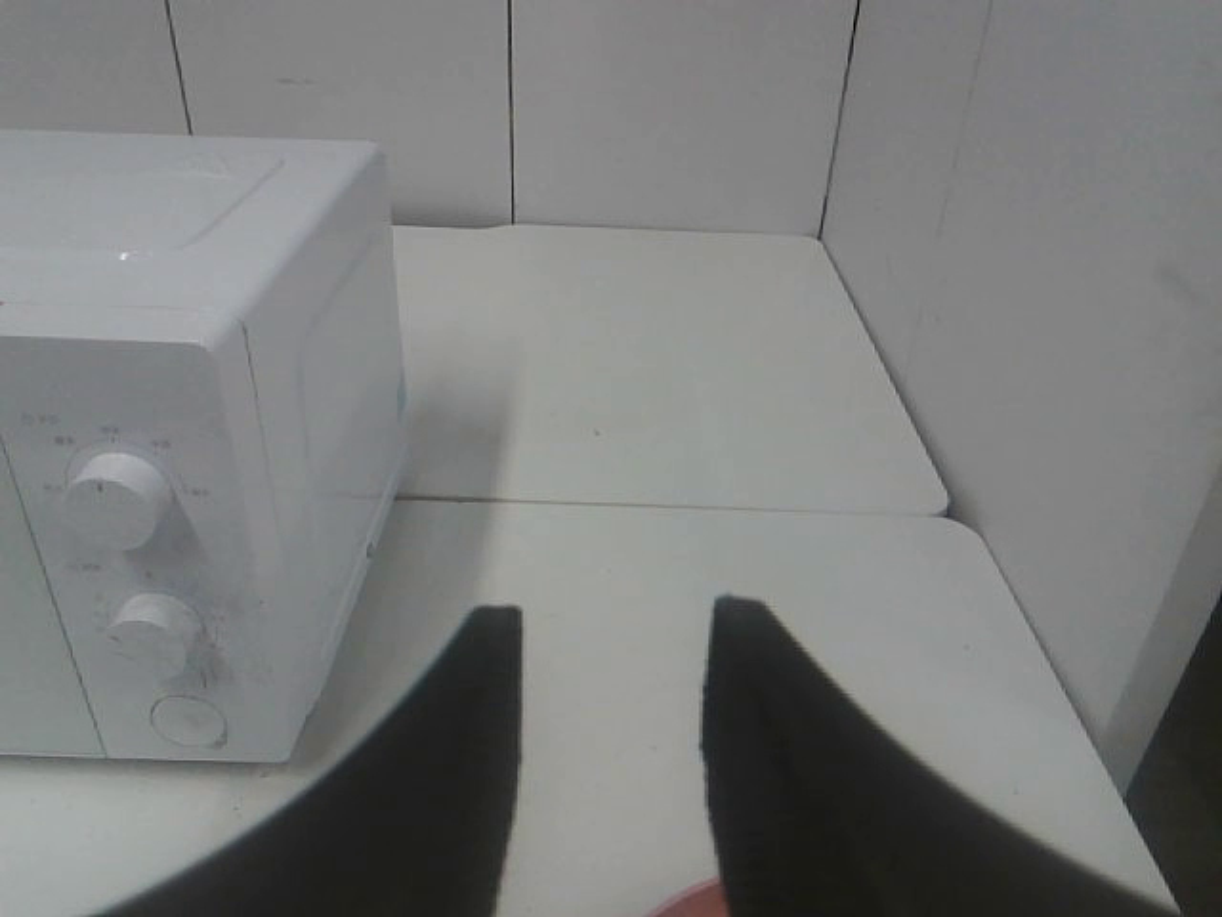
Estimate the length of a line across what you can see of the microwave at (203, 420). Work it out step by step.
Physical size ≈ 35.7 cm
Edges: (203, 138), (203, 759)
Apparent size = 759 − 138 = 621 px
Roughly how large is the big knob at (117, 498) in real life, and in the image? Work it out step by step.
Physical size ≈ 3.9 cm
Edges: (89, 541), (143, 459)
Apparent size = √((143 − 89)² + (541 − 459)²) = 98 px
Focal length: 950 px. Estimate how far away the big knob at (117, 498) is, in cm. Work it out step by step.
Depth = focal length × physical size / apparent size = 950 × 3.9 / 98 = 37.8 cm
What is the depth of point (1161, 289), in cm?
48.1
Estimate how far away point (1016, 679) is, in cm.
56.9
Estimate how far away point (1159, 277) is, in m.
0.483
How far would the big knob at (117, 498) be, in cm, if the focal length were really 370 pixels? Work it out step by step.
Depth = focal length × physical size / apparent size = 370 × 3.9 / 98 = 14.7 cm
